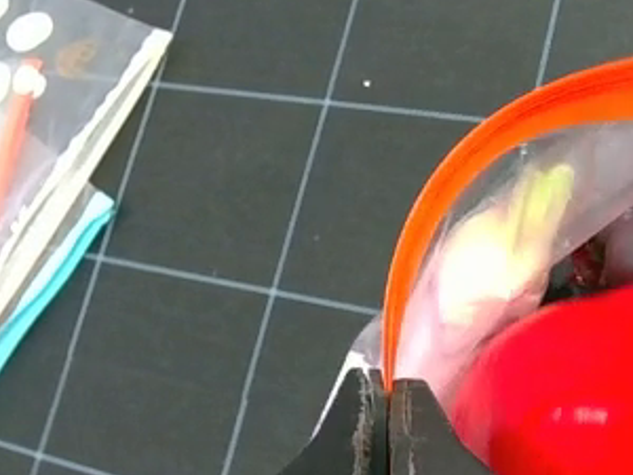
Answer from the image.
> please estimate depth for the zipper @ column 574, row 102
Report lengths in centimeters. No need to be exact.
13 centimeters.
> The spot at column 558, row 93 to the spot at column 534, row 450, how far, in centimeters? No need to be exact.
6 centimeters.
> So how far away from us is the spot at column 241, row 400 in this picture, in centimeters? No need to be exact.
41 centimeters.
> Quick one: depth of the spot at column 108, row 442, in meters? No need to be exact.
0.43 meters.
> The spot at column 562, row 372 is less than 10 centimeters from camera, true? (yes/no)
No.
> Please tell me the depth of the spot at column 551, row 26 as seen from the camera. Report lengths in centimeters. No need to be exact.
41 centimeters.
